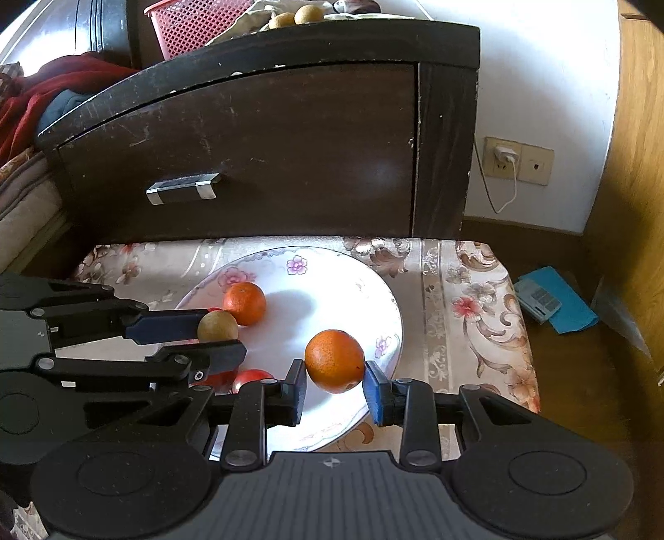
Q: Estimate depth: point (362, 168).
A: Around 24.6cm.
Q: What's the camera-distance offset of point (582, 340) beyond point (396, 347)?
A: Around 32.4cm.
Q: What is the distance between the camera and point (447, 81)?
A: Around 17.6cm.
Q: Next: point (439, 472) or point (396, 401), which is closer to the camera?
A: Point (439, 472).
Q: How far from the camera would you say point (473, 518) is?
A: Around 3.7cm.
